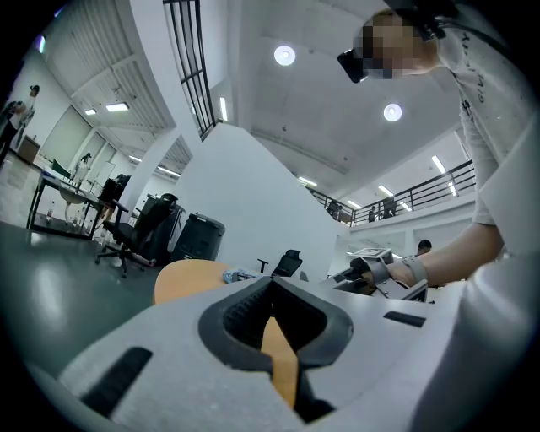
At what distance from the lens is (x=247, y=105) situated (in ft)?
12.770

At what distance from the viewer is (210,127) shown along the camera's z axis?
9.510 ft

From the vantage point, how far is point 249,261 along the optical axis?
7.788 ft

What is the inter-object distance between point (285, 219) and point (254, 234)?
748 millimetres

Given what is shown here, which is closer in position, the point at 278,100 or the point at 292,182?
the point at 292,182

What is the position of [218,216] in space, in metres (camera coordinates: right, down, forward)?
(-1.056, 0.028, 2.422)

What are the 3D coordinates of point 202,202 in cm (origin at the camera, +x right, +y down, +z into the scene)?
(-140.9, -24.7, 240.7)

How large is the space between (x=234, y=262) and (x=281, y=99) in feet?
17.736

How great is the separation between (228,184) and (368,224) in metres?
4.603

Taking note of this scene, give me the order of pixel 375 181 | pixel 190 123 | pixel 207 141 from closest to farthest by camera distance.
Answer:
pixel 190 123 → pixel 207 141 → pixel 375 181

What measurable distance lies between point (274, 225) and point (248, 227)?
54.6 centimetres

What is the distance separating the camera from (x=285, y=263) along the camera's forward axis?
7.796ft

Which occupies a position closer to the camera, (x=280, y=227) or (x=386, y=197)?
(x=280, y=227)

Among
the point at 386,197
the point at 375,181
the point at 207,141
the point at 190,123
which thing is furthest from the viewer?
the point at 375,181

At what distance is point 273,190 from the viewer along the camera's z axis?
2797 mm

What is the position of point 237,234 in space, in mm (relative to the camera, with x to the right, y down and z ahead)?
(-661, 393, 2436)

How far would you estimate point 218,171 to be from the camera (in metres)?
2.609

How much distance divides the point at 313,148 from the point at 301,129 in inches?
39.40

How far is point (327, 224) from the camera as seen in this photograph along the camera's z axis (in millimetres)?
3005

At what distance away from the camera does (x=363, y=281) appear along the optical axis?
0.603 feet

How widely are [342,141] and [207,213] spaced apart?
527.3cm

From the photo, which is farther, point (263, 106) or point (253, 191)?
point (263, 106)

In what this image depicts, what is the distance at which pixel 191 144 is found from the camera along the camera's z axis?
235.0 cm
